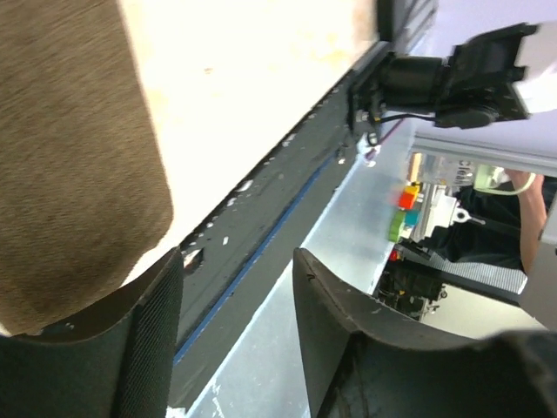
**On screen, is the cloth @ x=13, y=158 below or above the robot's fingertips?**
Above.

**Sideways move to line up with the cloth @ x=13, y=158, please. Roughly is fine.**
6 cm left.

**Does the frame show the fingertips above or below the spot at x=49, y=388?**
Above.

